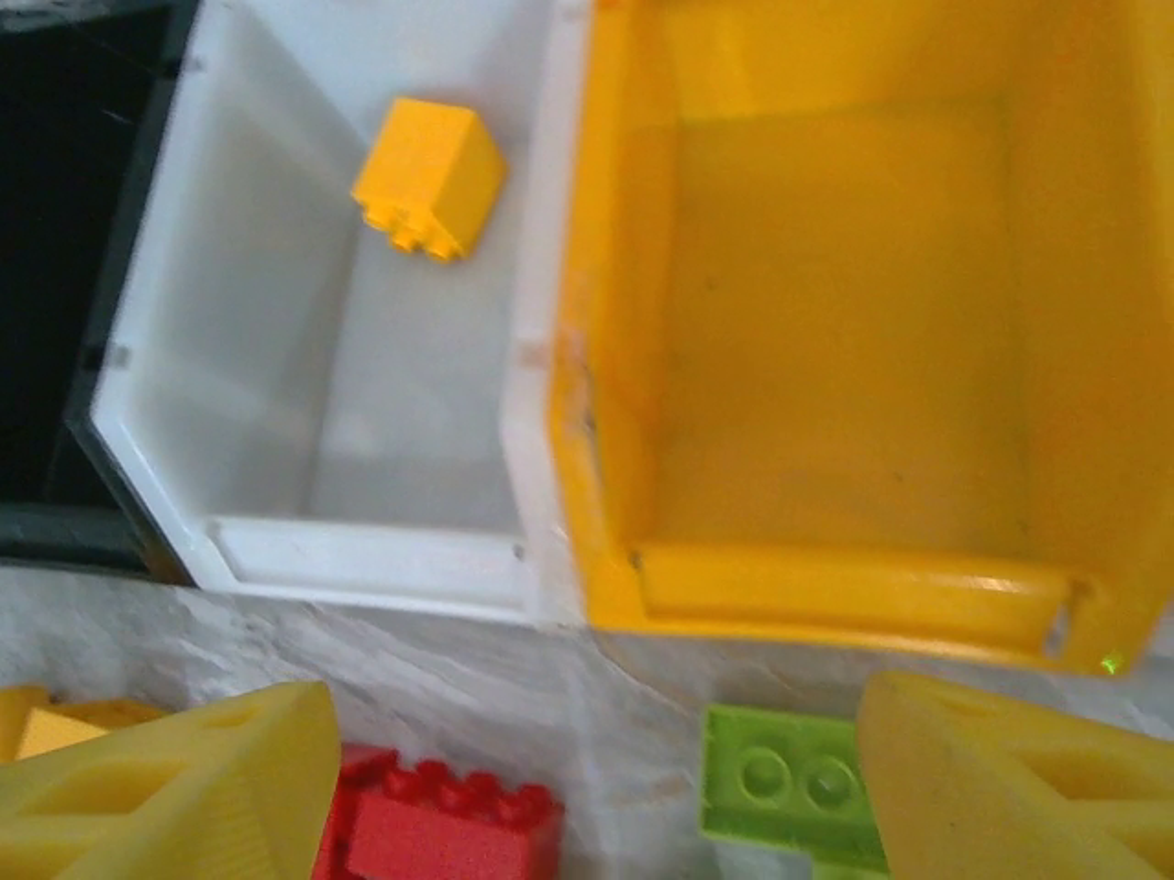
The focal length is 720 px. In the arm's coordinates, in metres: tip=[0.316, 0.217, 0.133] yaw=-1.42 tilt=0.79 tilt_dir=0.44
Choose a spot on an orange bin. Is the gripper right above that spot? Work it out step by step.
Orange bin: at (826, 369)
Where the gripper would land: (712, 686)
Offset right in the picture ≈ 0.040 m
Offset up in the picture ≈ 0.088 m
Picture right, in the arm's axes = (cos(yaw), sin(yaw)) = (cos(-1.42), sin(-1.42)) = (0.150, -0.989)
Picture up, in the arm's axes = (-sin(yaw), cos(yaw)) = (0.989, 0.150)
Move = offset right × picture right + offset up × picture up = 0.040 × (0.150, -0.989) + 0.088 × (0.989, 0.150) = (0.093, -0.026) m
New position = tip + move = (0.316, 0.217) + (0.093, -0.026) = (0.409, 0.191) m
Distance to move = √(0.093² + (-0.026)²) = 0.097 m
Lined up (within 0.02 m)? 0.097 ≥ 0.02, so no
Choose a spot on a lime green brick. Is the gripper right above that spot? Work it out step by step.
Lime green brick: at (789, 781)
Where the gripper would land: (712, 686)
Offset right in the picture ≈ 0.019 m
Offset up in the picture ≈ -0.023 m
Picture right, in the arm's axes = (cos(yaw), sin(yaw)) = (cos(-1.42), sin(-1.42)) = (0.150, -0.989)
Picture up, in the arm's axes = (-sin(yaw), cos(yaw)) = (0.989, 0.150)
Move = offset right × picture right + offset up × picture up = 0.019 × (0.150, -0.989) + (-0.023) × (0.989, 0.150) = (-0.020, -0.022) m
New position = tip + move = (0.316, 0.217) + (-0.020, -0.022) = (0.296, 0.195) m
Distance to move = √((-0.020)² + (-0.022)²) = 0.030 m
Lined up (within 0.02 m)? 0.030 ≥ 0.02, so no
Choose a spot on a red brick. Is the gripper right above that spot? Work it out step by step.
Red brick: at (441, 835)
Where the gripper would land: (712, 686)
Offset right in the picture ≈ -0.066 m
Offset up in the picture ≈ -0.034 m
Picture right, in the arm's axes = (cos(yaw), sin(yaw)) = (cos(-1.42), sin(-1.42)) = (0.150, -0.989)
Picture up, in the arm's axes = (-sin(yaw), cos(yaw)) = (0.989, 0.150)
Move = offset right × picture right + offset up × picture up = -0.066 × (0.150, -0.989) + (-0.034) × (0.989, 0.150) = (-0.044, 0.060) m
New position = tip + move = (0.316, 0.217) + (-0.044, 0.060) = (0.272, 0.277) m
Distance to move = √((-0.044)² + 0.060²) = 0.074 m
Lined up (within 0.02 m)? 0.074 ≥ 0.02, so no
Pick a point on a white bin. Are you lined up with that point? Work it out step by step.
White bin: at (367, 550)
Where the gripper would land: (712, 686)
Offset right in the picture ≈ -0.084 m
Offset up in the picture ≈ 0.036 m
Picture right, in the arm's axes = (cos(yaw), sin(yaw)) = (cos(-1.42), sin(-1.42)) = (0.150, -0.989)
Picture up, in the arm's axes = (-sin(yaw), cos(yaw)) = (0.989, 0.150)
Move = offset right × picture right + offset up × picture up = -0.084 × (0.150, -0.989) + 0.036 × (0.989, 0.150) = (0.023, 0.088) m
New position = tip + move = (0.316, 0.217) + (0.023, 0.088) = (0.339, 0.305) m
Distance to move = √(0.023² + 0.088²) = 0.091 m
Lined up (within 0.02 m)? 0.091 ≥ 0.02, so no
